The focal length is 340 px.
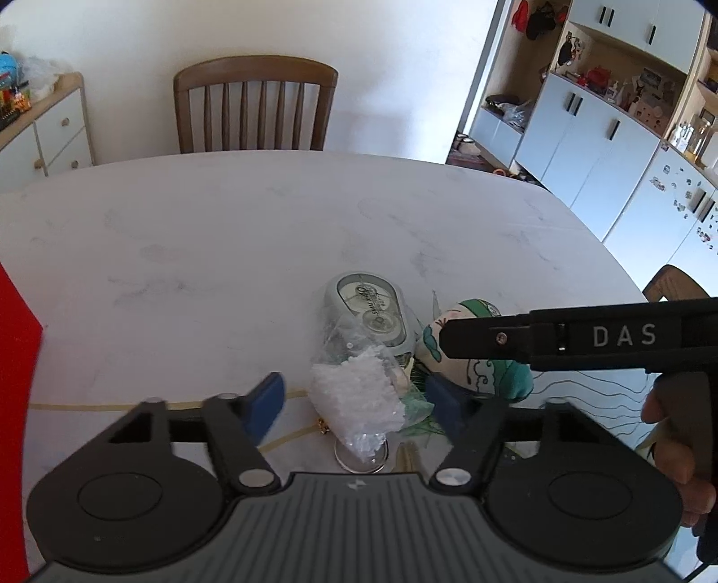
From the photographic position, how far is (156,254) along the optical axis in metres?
0.229

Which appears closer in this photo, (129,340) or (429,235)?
(129,340)

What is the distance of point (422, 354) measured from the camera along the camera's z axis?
188 mm

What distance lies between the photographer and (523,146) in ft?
6.956

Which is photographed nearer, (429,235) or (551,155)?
(429,235)

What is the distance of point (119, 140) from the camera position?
2.532 feet

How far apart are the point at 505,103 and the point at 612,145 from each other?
3.741 feet

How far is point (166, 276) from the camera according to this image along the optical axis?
8.57 inches

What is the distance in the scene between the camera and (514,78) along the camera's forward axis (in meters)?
2.248

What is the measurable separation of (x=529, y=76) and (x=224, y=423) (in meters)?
3.212

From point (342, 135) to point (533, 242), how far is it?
34.94 inches

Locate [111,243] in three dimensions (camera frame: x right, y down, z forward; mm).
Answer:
(-207, -47, 228)

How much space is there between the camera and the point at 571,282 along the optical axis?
0.308 m

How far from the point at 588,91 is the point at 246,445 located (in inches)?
96.19

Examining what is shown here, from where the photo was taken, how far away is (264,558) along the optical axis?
0.039 meters

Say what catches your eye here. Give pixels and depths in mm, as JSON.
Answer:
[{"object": "pouch", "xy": [488, 376], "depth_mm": 167}, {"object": "wooden chair", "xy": [256, 70], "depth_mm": 724}, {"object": "marble table", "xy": [224, 250], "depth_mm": 245}, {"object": "grey tape dispenser", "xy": [372, 309], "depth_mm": 202}]

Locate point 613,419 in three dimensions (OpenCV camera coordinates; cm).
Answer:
(21.1, 9.9, 20.2)

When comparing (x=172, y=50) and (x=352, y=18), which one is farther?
(x=352, y=18)
